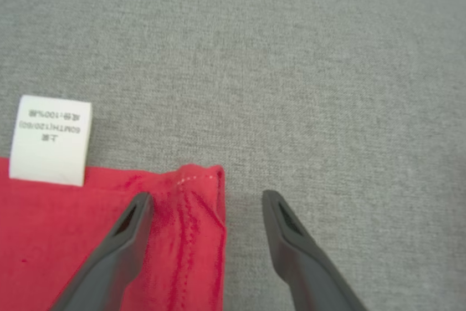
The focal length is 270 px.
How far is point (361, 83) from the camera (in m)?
0.144
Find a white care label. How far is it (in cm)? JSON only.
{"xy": [52, 129], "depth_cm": 10.2}
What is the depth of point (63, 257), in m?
0.097
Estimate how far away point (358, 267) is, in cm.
11.0
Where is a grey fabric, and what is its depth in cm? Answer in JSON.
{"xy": [335, 85], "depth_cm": 14.1}
